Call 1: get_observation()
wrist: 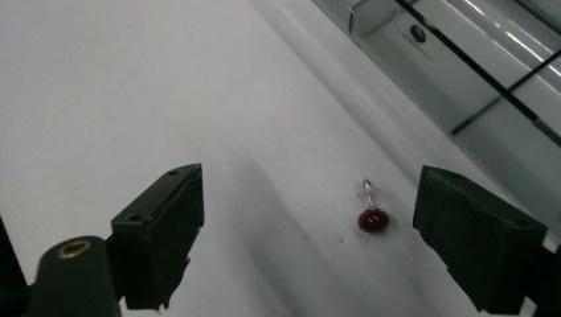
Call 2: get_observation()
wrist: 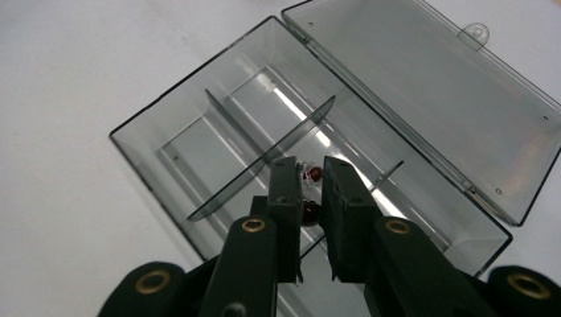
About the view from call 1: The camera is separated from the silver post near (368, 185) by 11.4 cm.
